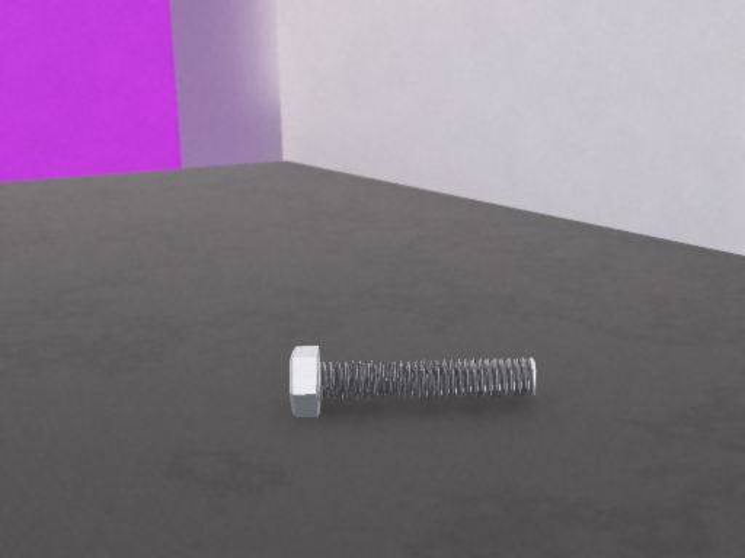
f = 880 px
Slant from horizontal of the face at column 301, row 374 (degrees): 60
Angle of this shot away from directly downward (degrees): 77
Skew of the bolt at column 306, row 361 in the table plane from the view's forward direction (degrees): 89
